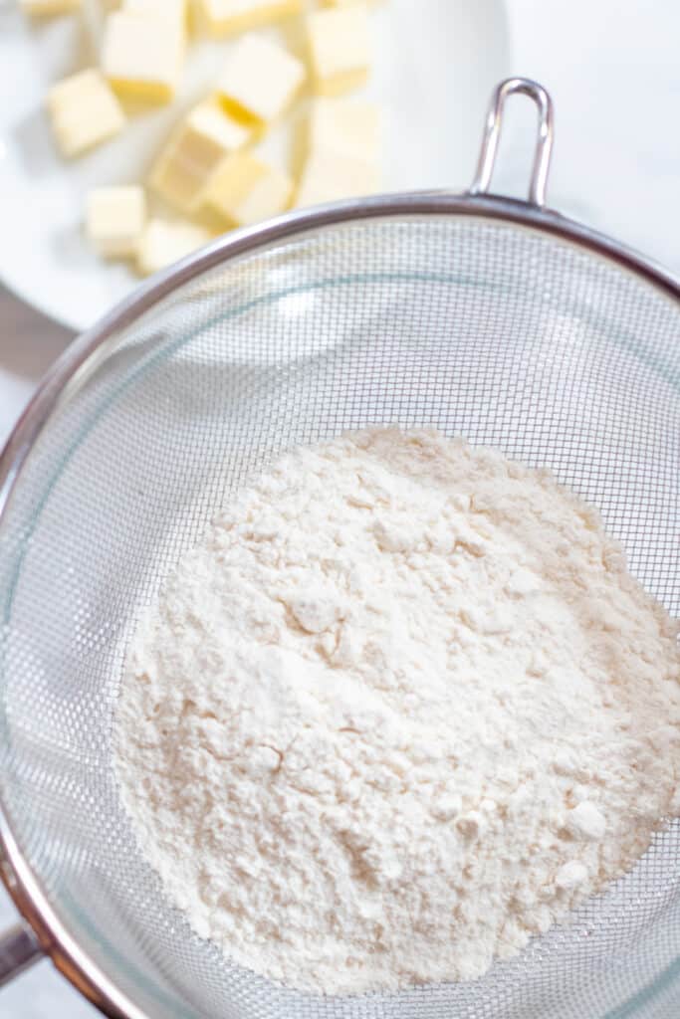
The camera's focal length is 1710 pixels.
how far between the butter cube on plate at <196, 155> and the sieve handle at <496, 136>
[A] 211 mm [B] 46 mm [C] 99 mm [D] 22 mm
[C]
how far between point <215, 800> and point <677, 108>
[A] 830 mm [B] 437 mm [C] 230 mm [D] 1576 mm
[C]
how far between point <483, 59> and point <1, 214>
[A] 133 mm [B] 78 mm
[A]
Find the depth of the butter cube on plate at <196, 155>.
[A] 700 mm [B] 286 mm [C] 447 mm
[C]
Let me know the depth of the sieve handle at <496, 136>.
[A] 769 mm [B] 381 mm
[B]
